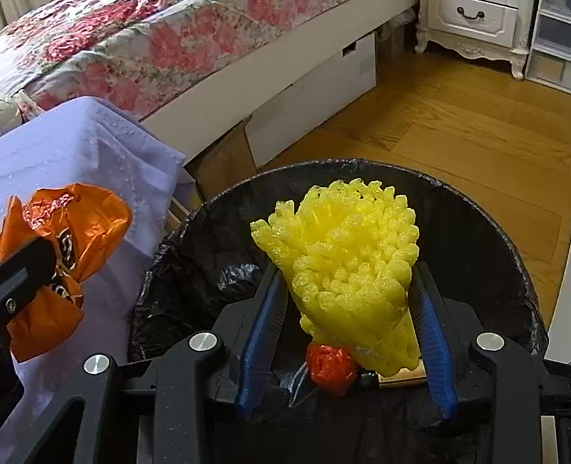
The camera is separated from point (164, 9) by 0.620 meters.
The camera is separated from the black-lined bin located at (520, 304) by 0.195 meters.
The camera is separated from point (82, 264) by 0.143 meters.
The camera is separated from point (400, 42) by 1.426 meters.
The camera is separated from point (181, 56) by 0.690 meters.
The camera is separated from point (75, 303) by 0.135 meters.
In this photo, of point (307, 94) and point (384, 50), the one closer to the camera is point (307, 94).
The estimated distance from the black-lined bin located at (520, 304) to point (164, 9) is 0.765 meters.
